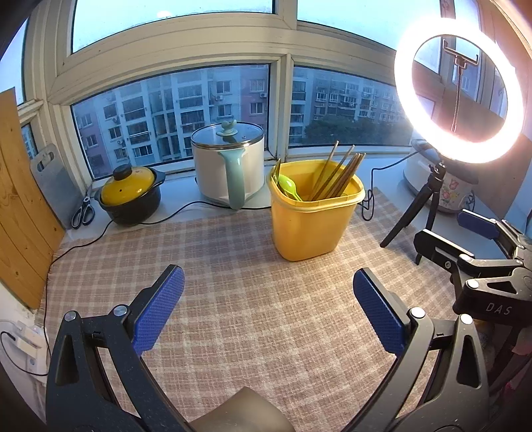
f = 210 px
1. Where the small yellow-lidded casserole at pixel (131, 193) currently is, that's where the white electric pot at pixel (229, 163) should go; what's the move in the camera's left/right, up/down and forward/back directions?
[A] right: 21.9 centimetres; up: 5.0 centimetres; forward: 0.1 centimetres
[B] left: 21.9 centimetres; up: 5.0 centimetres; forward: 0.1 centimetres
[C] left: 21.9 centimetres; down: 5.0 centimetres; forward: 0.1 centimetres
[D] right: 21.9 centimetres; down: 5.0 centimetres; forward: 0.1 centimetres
C
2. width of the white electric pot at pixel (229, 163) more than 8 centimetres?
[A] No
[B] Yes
B
